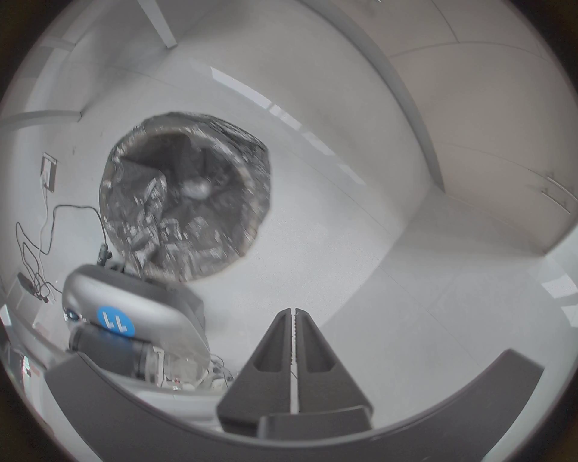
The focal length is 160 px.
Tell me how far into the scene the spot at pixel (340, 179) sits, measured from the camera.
That's 51.0 cm.
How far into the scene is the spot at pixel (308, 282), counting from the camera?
I'd say 70.9 cm.
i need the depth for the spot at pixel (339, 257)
70.3 cm from the camera.
